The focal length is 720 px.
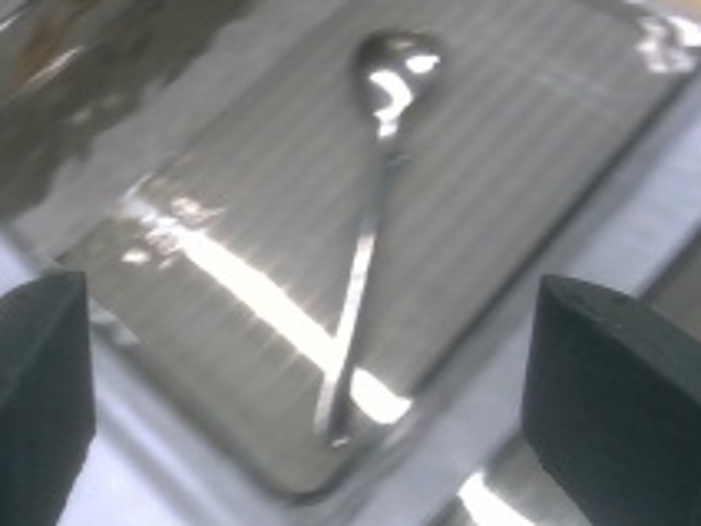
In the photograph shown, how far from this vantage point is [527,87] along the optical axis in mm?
306

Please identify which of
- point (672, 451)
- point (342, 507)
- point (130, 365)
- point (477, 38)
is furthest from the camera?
point (477, 38)

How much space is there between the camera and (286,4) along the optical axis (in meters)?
0.330

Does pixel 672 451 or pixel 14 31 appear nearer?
pixel 672 451

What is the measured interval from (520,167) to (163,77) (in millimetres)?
155

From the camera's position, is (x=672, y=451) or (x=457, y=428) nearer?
(x=672, y=451)

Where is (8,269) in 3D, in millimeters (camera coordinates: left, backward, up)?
(137, -273, -3)

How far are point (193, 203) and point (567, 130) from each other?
0.490ft

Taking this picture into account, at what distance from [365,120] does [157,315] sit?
117mm

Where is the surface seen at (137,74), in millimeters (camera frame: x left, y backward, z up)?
(96, -313, 85)

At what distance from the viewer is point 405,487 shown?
233 millimetres

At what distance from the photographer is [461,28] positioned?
1.057 feet

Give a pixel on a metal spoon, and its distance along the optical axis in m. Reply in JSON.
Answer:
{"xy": [365, 249], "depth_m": 0.271}

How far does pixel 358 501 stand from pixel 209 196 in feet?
0.426

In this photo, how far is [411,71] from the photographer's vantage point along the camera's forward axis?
12.20 inches

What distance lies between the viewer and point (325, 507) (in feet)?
0.752

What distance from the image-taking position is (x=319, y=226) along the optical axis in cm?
27.7

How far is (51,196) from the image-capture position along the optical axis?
0.283m
